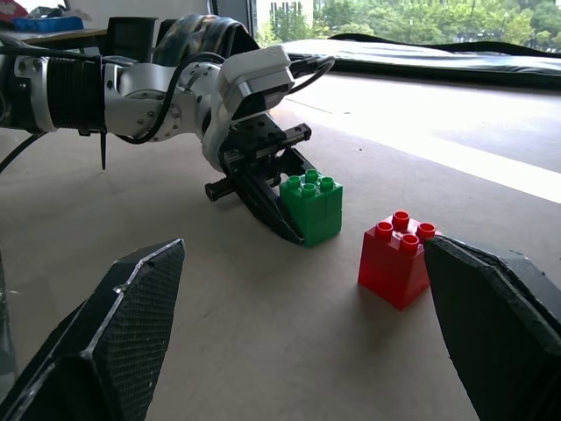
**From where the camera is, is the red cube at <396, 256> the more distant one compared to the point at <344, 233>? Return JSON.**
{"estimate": false}

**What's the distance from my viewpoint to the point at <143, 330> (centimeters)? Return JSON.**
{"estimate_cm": 7.2}

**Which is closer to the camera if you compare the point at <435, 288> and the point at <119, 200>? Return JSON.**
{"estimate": "point at <435, 288>"}

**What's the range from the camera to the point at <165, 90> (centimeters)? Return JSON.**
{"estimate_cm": 29.8}

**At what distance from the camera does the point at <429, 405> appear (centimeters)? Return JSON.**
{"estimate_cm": 14.1}

